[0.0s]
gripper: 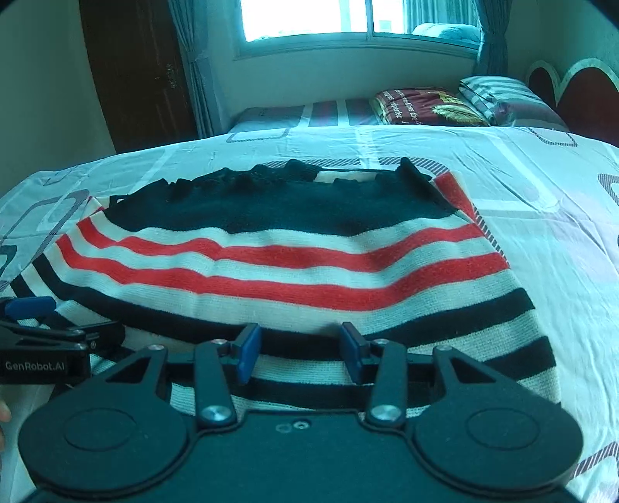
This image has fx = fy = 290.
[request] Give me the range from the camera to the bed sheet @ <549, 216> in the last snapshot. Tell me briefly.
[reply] Depth: 23.7 centimetres.
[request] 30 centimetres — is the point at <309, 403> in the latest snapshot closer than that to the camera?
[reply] yes
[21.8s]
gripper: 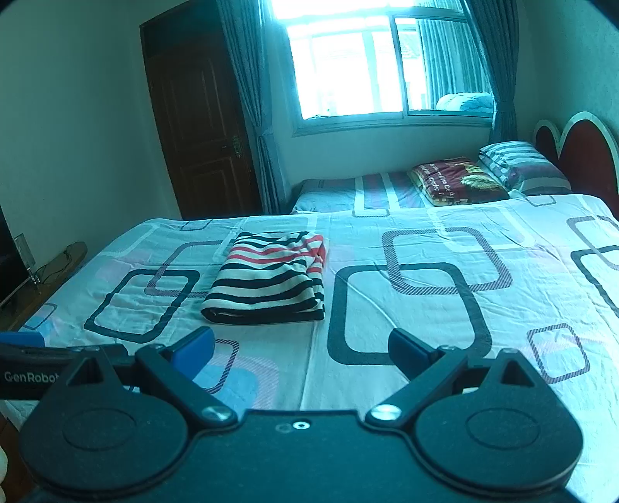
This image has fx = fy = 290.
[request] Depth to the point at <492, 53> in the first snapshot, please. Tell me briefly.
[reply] About 115.7 centimetres.
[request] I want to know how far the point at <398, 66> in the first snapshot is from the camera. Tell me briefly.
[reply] Close to 142.0 centimetres.
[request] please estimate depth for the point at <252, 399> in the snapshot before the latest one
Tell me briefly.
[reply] Approximately 14.6 centimetres.
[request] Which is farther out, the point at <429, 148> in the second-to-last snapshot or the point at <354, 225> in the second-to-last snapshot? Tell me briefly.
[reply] Probably the point at <429, 148> in the second-to-last snapshot.
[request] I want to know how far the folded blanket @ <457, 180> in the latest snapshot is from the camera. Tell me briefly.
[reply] I'd say 143.2 centimetres.
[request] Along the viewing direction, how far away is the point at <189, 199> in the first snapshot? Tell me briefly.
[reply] I'd say 29.3 centimetres.
